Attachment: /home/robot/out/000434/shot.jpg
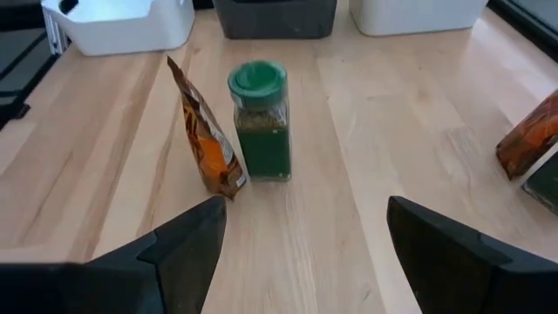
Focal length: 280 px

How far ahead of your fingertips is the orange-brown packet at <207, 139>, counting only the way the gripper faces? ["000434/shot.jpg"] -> Around 10.3cm
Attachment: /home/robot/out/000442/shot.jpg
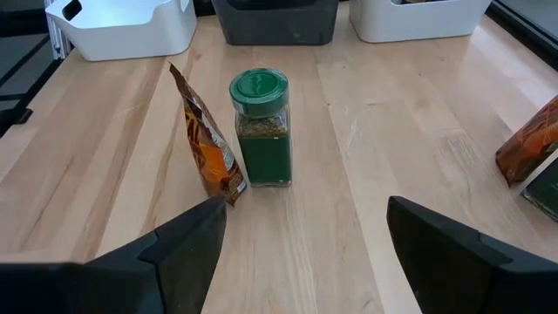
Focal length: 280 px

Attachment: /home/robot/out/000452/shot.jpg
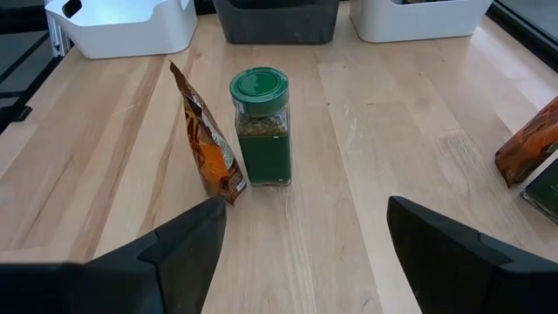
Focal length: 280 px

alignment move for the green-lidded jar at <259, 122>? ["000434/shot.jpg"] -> 2.6cm to the left, 0.5cm up
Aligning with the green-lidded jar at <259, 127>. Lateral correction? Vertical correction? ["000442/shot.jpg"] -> 2.7cm to the left, 0.1cm up
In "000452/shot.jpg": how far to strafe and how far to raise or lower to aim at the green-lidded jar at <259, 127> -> 2.7cm to the left, 0.1cm up
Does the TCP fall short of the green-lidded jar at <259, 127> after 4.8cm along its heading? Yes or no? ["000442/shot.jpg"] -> Yes
